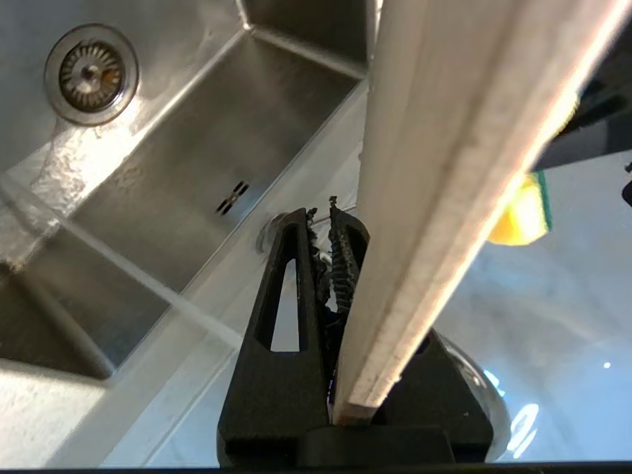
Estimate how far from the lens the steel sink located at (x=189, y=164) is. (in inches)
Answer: Approx. 21.8 in.
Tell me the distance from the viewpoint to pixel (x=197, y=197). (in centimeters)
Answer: Approx. 53.6 cm.
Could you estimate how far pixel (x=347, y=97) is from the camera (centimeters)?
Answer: Approx. 57.9 cm.
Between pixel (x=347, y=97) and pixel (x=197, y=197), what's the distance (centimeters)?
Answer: Approx. 24.3 cm.
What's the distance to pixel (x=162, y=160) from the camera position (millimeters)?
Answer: Approx. 558 mm.
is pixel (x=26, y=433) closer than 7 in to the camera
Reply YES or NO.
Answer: NO.
